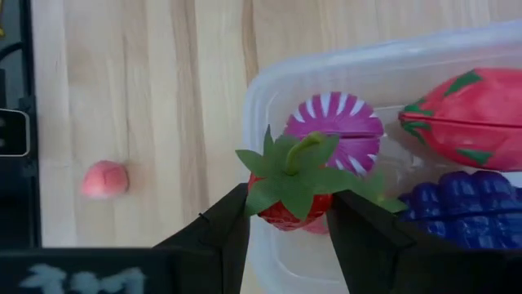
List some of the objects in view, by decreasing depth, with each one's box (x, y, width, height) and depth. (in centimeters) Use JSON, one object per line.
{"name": "small pink toy", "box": [82, 160, 47, 38], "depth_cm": 20.0}
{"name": "clear plastic container", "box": [243, 21, 279, 273], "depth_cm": 16.1}
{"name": "red toy dragon fruit", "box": [399, 69, 123, 103], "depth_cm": 11.5}

